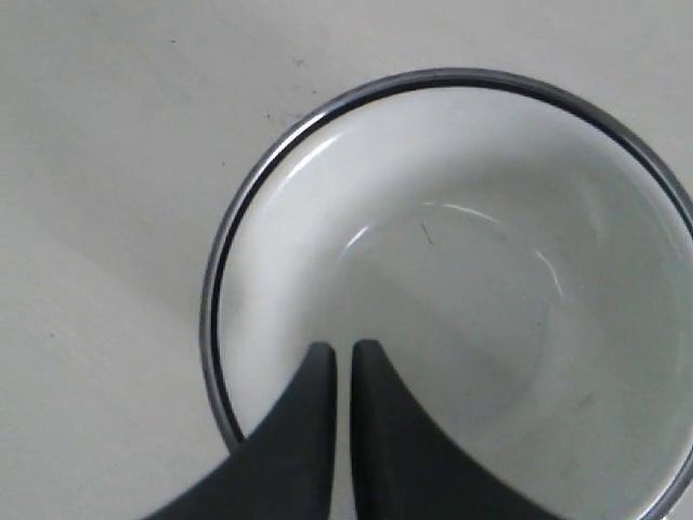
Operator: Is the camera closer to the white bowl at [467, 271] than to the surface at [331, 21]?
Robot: yes
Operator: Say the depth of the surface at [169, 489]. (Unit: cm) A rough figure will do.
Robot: roughly 21 centimetres
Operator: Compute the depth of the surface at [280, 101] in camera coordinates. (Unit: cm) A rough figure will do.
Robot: roughly 26 centimetres
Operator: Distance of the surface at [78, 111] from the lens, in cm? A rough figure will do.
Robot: roughly 26 centimetres
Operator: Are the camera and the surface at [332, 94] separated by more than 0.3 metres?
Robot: no
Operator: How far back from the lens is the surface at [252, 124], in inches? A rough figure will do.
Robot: roughly 10 inches
